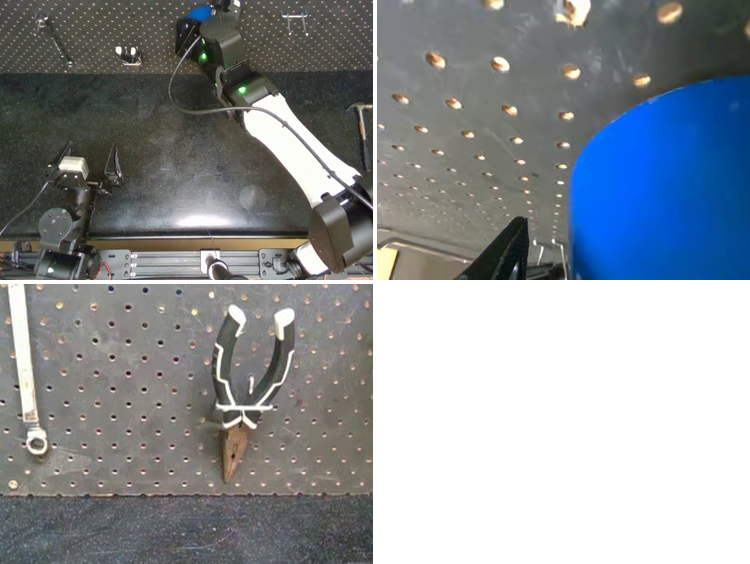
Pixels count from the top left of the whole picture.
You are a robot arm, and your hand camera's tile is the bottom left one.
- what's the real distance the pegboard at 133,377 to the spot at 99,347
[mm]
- 36 mm
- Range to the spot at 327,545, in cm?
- Depth: 33.0 cm.
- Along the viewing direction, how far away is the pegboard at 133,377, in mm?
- Roughly 329 mm.
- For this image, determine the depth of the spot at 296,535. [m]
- Around 0.339 m.
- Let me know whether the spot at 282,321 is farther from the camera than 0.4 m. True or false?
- False.
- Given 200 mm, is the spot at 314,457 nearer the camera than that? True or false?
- False.
